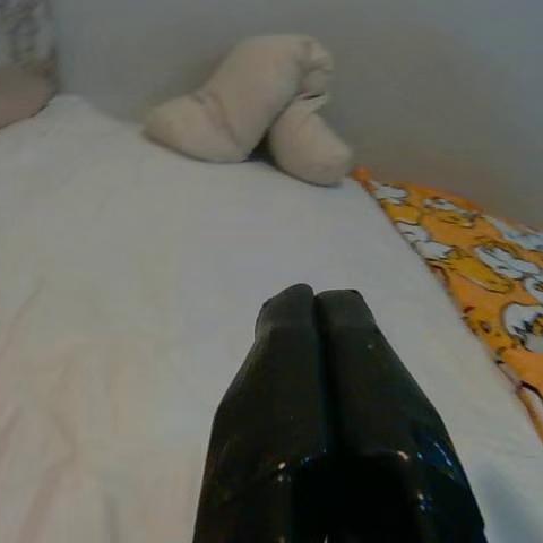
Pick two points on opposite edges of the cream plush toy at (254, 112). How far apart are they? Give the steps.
Actual size ≈ 27.4 cm
Endpoints: (244, 160), (270, 36)
Size in the image = √((270 - 244)² + (160 - 36)²) = 127 px
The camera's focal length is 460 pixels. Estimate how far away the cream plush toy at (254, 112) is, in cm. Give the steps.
Depth = focal length · actual size / size in the image = 460 · 27.4 / 127 = 99.2 cm
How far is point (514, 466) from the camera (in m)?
0.441
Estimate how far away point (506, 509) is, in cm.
39.2
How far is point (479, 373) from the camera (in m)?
0.569
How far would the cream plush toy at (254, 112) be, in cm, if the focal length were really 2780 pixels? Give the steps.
Depth = focal length · actual size / size in the image = 2780 · 27.4 / 127 = 599.8 cm
